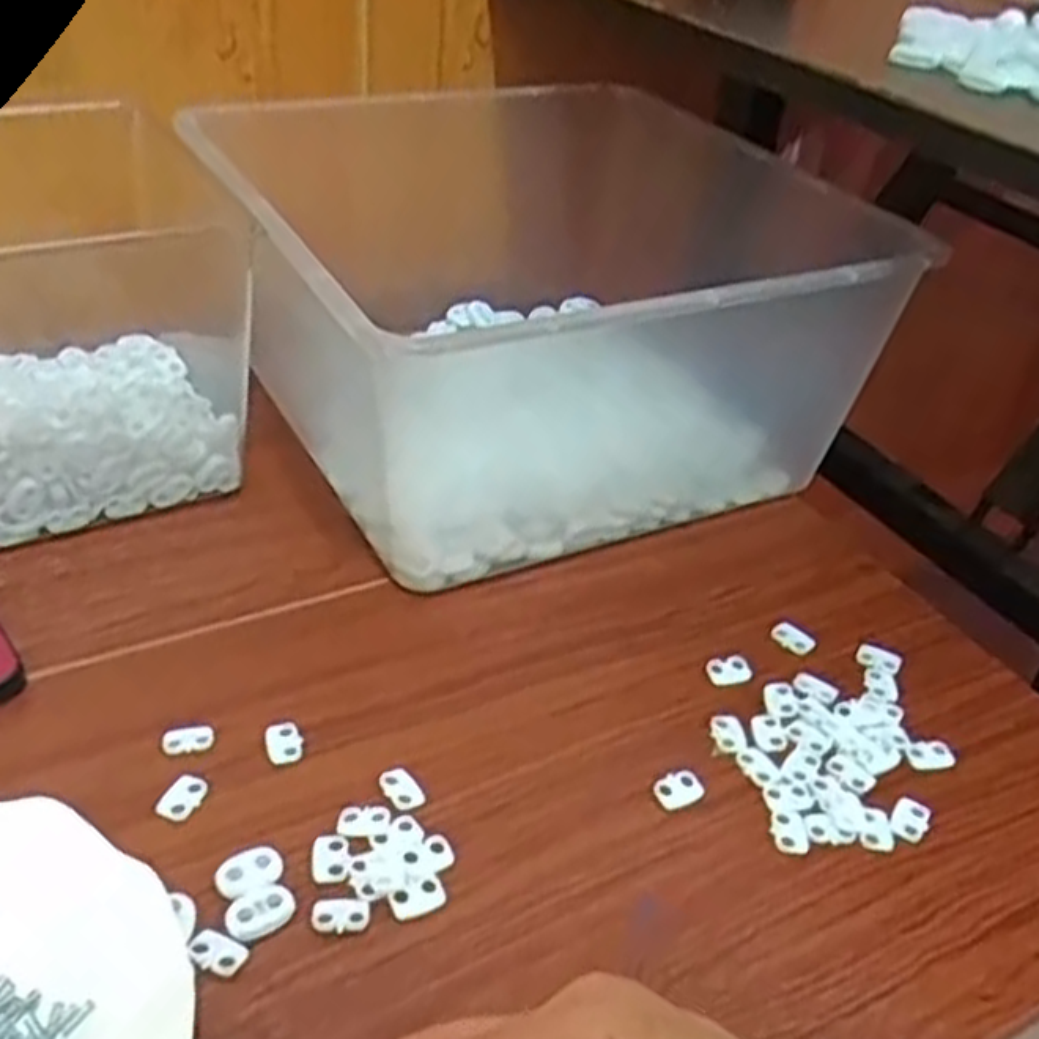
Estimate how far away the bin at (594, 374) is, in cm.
59.6
